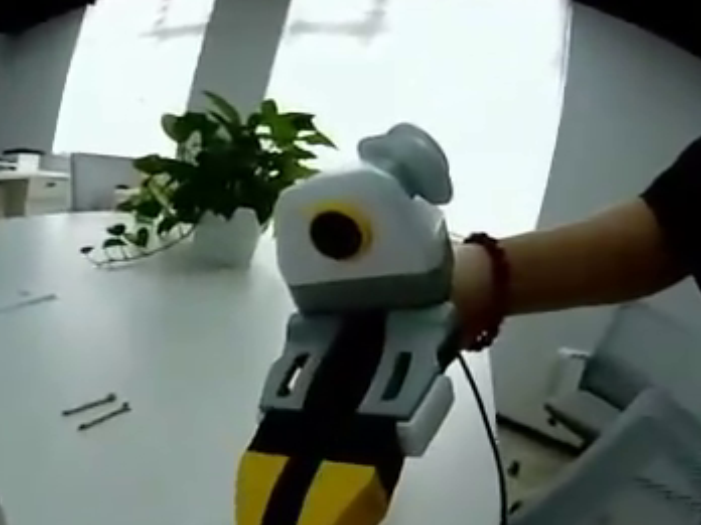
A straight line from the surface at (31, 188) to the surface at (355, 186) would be 335.3 cm long.
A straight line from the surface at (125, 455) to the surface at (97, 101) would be 399.6 cm long.
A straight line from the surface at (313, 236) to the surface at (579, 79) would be 261.4 cm long.
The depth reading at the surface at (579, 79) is 209.2 cm.
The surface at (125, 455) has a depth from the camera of 23.9 cm.
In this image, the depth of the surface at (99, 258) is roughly 68.5 cm.
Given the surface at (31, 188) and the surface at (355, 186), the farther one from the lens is the surface at (31, 188).
